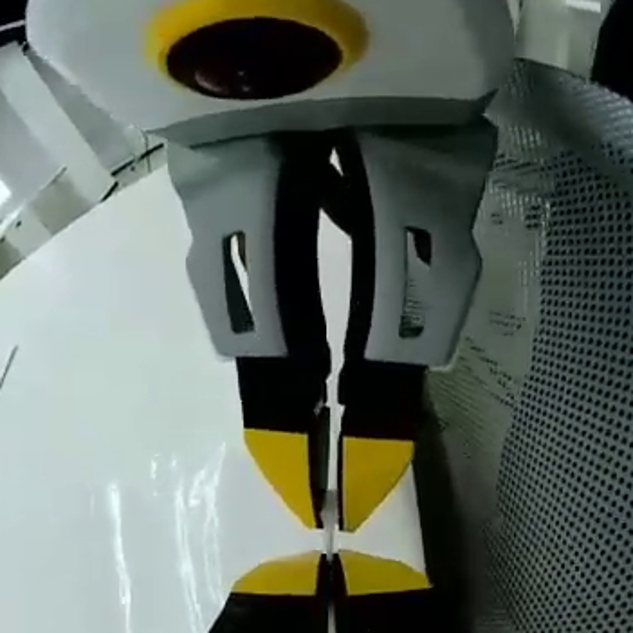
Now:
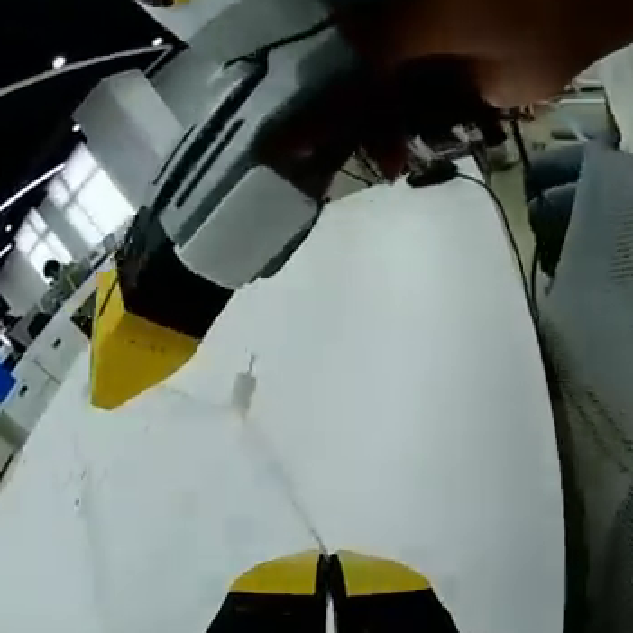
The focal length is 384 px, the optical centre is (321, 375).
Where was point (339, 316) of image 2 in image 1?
[177, 262]
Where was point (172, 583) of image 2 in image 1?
[41, 563]
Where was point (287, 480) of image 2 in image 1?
[126, 436]
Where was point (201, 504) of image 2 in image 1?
[55, 475]
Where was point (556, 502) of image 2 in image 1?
hidden
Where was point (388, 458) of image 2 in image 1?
[217, 399]
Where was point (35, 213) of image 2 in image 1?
out of view
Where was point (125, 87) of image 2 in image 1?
[1, 63]
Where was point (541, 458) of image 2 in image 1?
hidden
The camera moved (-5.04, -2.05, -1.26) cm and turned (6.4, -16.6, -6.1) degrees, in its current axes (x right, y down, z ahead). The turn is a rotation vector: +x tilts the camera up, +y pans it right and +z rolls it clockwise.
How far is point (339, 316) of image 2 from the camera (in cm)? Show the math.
In image 1: (177, 262)
Lens distortion: too large to triangulate
Estimated depth ≈ 45.5 cm
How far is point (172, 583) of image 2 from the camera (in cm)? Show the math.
In image 1: (41, 563)
Lens distortion: too large to triangulate
Estimated depth ≈ 29.8 cm
